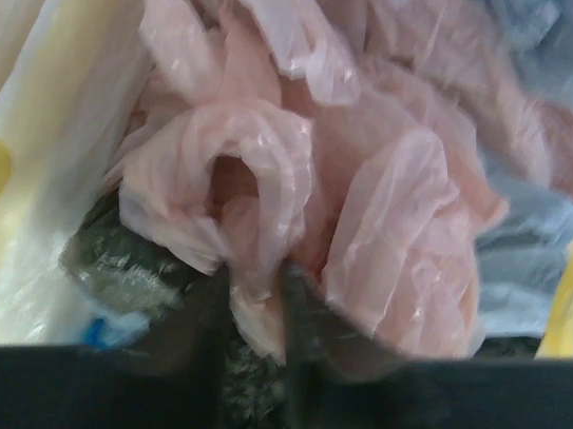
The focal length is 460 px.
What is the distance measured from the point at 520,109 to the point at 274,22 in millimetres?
116

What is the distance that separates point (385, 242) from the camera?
13.9 centimetres

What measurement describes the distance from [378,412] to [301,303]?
6.9cm

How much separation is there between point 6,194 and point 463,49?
17.5 centimetres

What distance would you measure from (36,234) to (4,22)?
0.08 meters

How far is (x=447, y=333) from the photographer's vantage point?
0.494 feet

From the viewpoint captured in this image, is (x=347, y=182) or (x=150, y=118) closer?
(x=347, y=182)

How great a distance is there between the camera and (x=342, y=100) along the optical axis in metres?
0.15

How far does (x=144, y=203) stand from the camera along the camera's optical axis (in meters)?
0.14

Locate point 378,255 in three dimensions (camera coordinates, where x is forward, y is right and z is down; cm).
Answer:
(13.9, 2.7, 1.2)

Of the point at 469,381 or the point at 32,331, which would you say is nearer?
the point at 469,381

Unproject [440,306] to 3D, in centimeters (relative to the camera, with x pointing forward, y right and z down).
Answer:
(15.0, 4.9, 2.9)

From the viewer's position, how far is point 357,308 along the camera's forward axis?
0.448 ft

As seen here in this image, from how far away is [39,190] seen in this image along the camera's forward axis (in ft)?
0.50

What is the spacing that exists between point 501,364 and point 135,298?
14.2 centimetres

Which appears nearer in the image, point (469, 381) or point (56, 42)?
point (469, 381)

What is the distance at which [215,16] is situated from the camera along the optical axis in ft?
0.45

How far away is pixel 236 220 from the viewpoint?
0.455 ft

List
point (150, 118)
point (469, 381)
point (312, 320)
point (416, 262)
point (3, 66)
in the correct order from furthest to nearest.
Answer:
point (150, 118) → point (416, 262) → point (3, 66) → point (312, 320) → point (469, 381)

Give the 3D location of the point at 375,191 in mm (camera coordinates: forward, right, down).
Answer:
(140, 26, -7)

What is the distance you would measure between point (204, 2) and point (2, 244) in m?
0.11

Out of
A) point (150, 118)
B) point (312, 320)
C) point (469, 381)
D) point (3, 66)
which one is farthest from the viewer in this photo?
point (150, 118)

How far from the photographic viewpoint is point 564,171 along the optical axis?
0.684 ft
